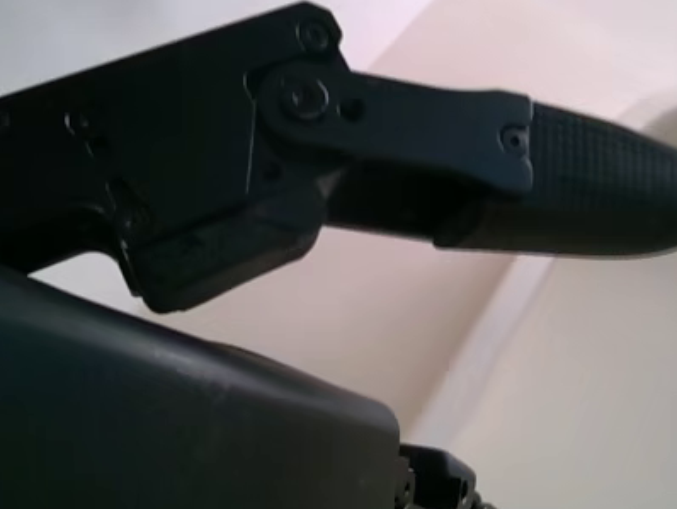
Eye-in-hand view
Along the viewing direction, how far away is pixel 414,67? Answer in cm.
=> The distance from the camera to pixel 414,67 is 68.2 cm.
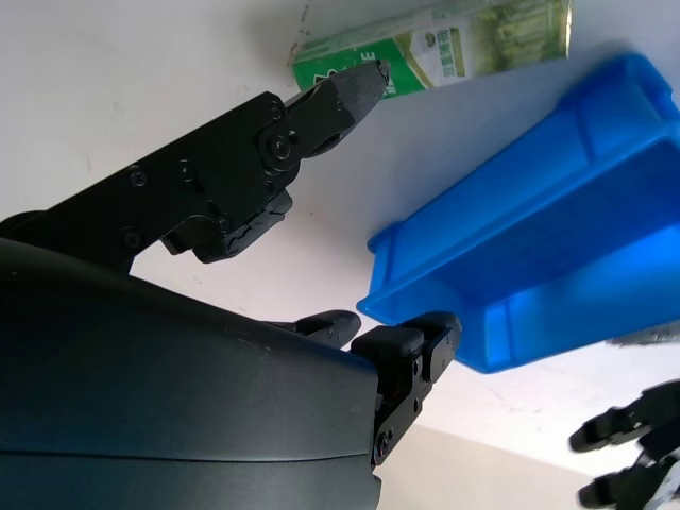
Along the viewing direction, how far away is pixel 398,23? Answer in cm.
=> The distance from the camera to pixel 398,23 is 22.6 cm.
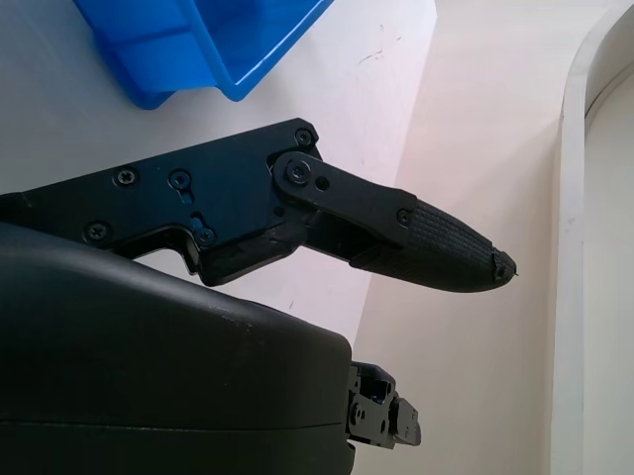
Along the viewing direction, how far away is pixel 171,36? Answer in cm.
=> The distance from the camera to pixel 171,36 is 18.0 cm.
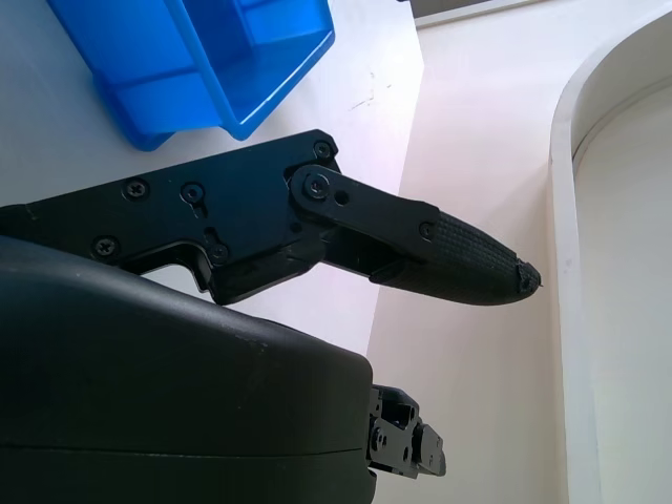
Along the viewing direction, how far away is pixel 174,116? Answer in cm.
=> The distance from the camera to pixel 174,116 is 21.1 cm.
